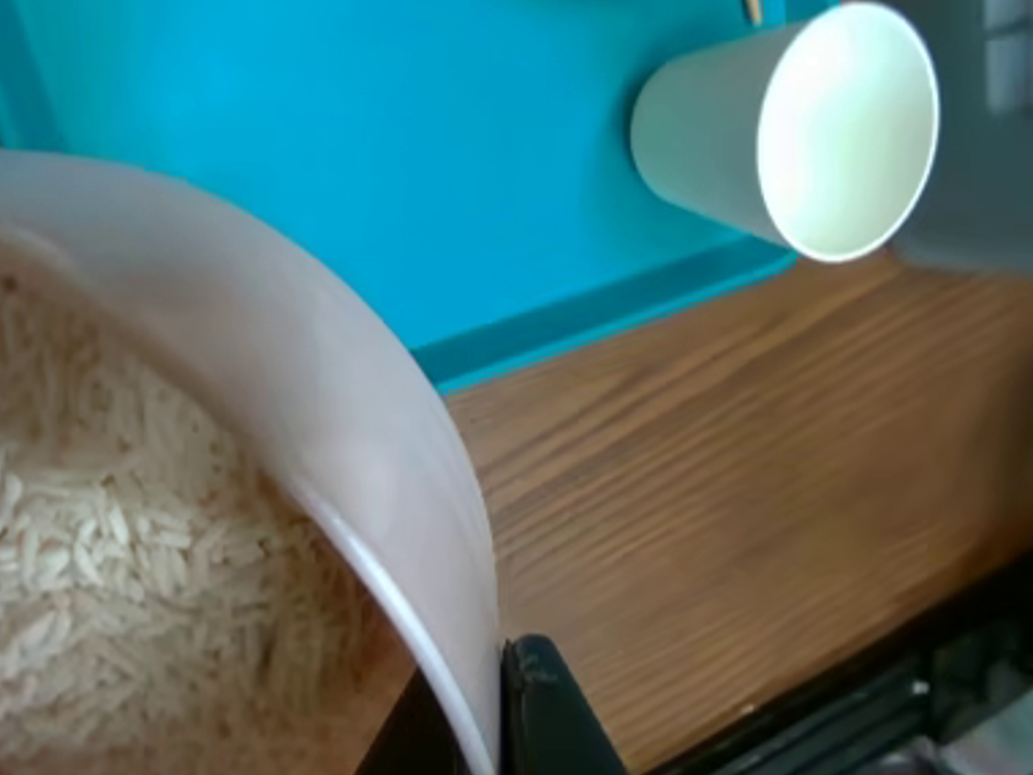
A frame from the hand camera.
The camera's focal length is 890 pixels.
Which side of the image would the teal tray near 308,33 move toward on its way to the small white cup near 838,134, the left or the right?
right
Is the small white cup near 838,134 too wide to fit in a gripper that opens to 20cm?
No.
